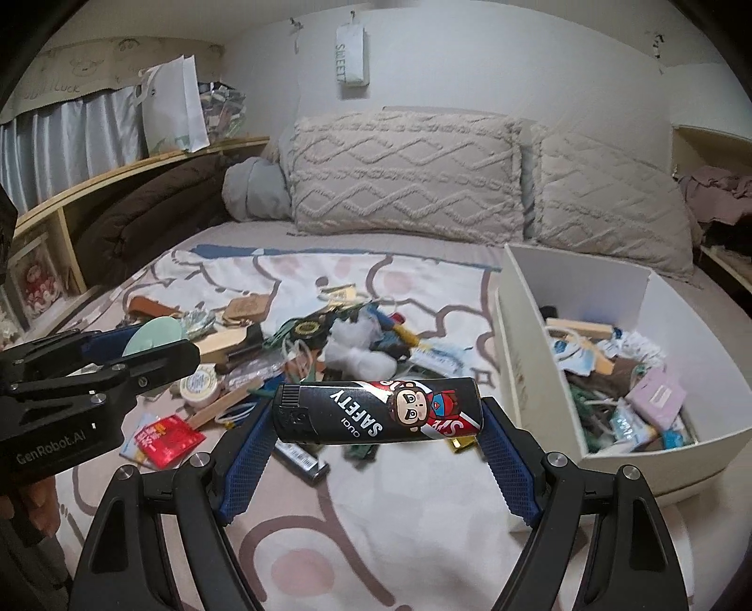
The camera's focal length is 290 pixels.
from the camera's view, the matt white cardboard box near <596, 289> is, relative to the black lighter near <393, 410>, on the right.
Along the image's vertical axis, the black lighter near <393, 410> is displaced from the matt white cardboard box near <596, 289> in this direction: down.
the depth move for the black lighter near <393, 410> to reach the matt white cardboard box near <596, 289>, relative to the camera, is farther
